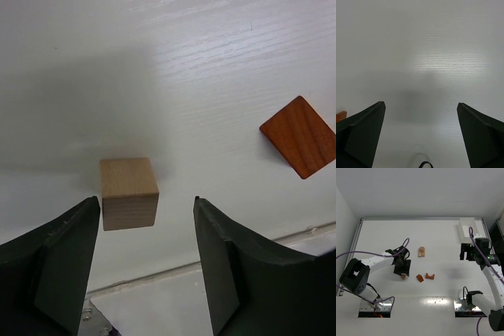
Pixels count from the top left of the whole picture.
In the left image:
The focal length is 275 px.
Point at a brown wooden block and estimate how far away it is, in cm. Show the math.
Location: (303, 137)
Edges: (279, 111), (326, 164)
Size in pixels = √((326 - 279)² + (164 - 111)²) = 71 px
Real size ≈ 4.1 cm
Distance from the camera = focal length · real size / size in pixels = 275 · 4.1 / 71 = 15.9 cm
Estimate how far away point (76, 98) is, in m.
0.131
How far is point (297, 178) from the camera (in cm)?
21.2
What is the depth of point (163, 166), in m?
0.173
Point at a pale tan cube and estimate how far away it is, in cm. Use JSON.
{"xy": [130, 193], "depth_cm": 13.5}
